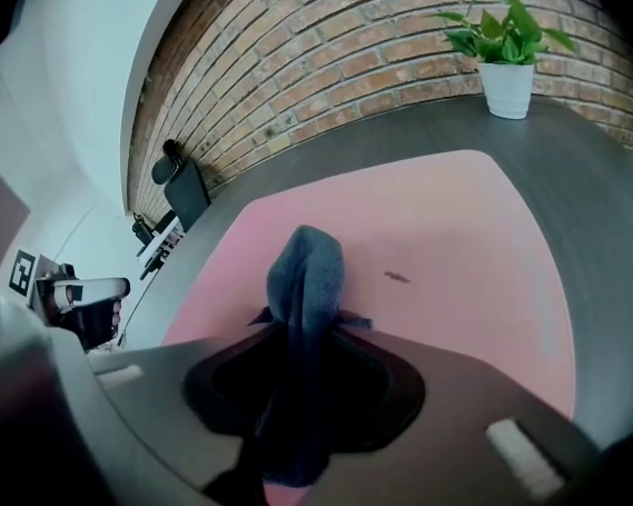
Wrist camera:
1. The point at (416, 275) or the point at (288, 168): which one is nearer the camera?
The point at (416, 275).
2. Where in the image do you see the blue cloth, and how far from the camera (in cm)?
(306, 268), 11 cm
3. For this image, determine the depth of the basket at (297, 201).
The camera can't see the basket from here.
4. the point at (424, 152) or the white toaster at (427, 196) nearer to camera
There isn't a white toaster in this view.
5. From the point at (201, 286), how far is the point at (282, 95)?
57 cm.
